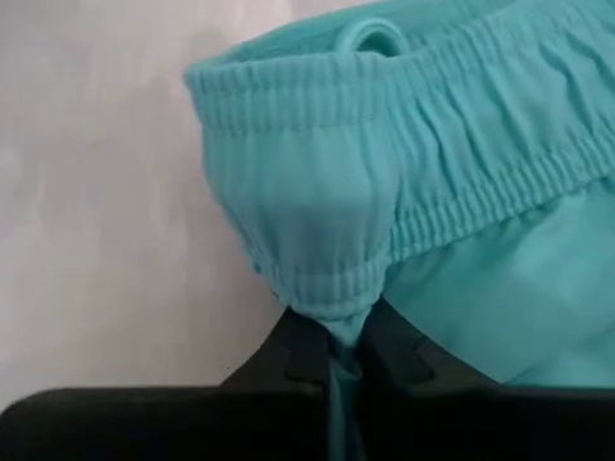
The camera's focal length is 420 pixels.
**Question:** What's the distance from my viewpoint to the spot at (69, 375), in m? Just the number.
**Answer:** 0.11

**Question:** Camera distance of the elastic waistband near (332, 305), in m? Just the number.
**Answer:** 0.09

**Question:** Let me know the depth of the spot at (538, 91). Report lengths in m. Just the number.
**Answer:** 0.12

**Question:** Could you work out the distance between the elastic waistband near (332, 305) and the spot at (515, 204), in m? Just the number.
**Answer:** 0.07

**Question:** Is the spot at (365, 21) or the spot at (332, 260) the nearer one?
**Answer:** spot at (332, 260)

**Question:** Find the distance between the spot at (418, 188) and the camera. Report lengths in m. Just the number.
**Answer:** 0.12

